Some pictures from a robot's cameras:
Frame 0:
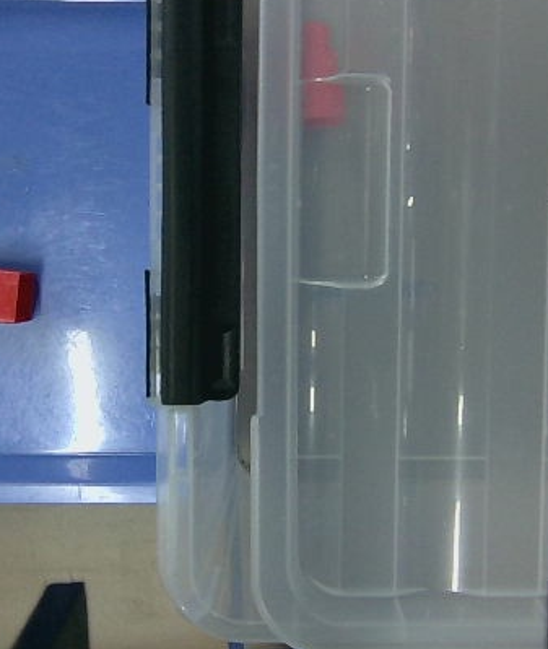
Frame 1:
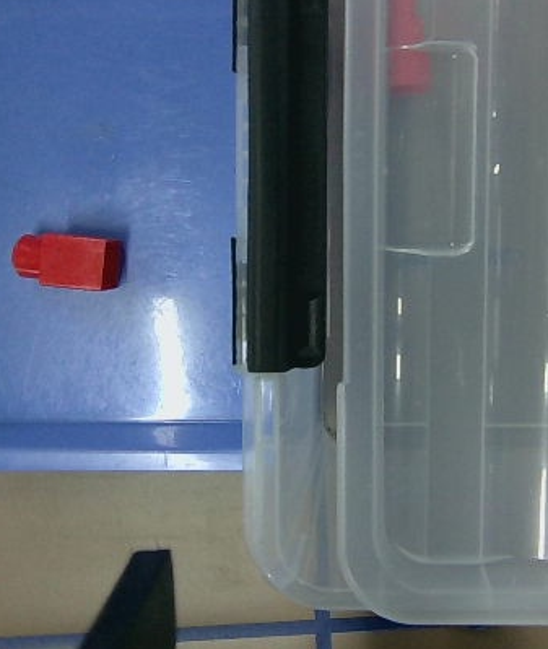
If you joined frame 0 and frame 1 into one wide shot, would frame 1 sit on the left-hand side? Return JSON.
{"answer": "yes"}
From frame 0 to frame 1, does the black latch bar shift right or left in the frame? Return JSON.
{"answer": "right"}
